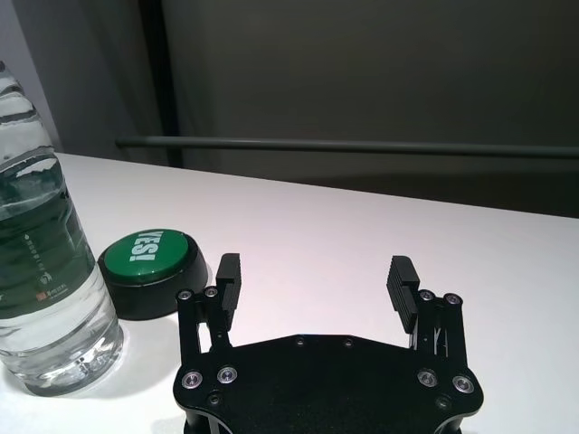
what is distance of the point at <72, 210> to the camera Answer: Roughly 17.7 cm from the viewpoint.
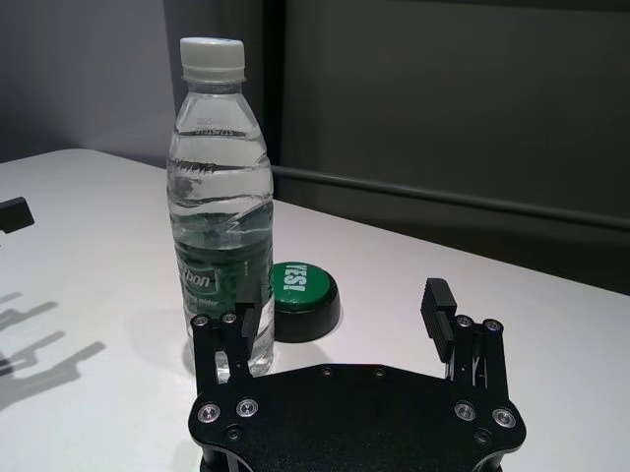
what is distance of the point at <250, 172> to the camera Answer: Roughly 19.6 cm from the viewpoint.
